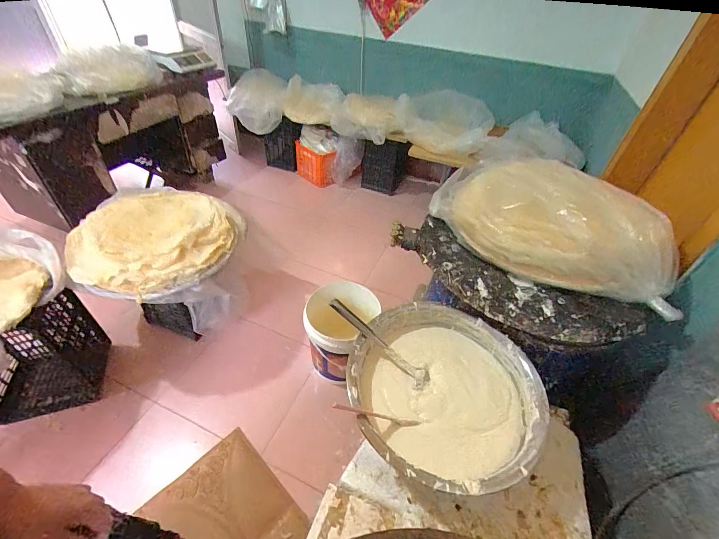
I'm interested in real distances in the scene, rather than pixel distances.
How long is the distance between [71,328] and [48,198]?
2.517 feet

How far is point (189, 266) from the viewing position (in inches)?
45.11

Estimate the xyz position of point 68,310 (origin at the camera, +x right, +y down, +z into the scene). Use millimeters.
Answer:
(-1142, 160, 1278)

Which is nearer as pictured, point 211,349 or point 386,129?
point 211,349

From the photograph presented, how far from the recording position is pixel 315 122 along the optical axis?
2.457 m

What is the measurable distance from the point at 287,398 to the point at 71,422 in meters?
0.818

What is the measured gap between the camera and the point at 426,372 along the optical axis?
77.9 centimetres

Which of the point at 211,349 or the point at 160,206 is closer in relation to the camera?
the point at 160,206

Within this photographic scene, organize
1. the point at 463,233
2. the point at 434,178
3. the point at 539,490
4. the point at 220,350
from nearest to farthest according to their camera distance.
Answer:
the point at 539,490
the point at 463,233
the point at 220,350
the point at 434,178

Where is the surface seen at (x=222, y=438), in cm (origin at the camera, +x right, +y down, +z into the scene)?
(-54.3, 67.2, 129.4)

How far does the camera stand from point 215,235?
125.2 centimetres

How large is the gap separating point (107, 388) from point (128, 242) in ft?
2.029

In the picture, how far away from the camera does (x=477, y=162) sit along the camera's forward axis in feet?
6.579

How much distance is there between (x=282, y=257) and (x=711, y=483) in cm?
172.6

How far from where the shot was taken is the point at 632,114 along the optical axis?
5.406ft

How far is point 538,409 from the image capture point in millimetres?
667

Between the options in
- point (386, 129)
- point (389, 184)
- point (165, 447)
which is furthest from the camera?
point (389, 184)

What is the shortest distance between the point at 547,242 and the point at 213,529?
127.3 centimetres

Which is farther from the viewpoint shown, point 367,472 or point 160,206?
point 160,206

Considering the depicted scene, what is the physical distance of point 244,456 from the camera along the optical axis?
1195 millimetres

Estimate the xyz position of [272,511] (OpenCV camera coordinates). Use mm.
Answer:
(-283, 792, 1063)

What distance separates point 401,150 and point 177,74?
1.439 metres

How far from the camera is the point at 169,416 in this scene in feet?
4.281
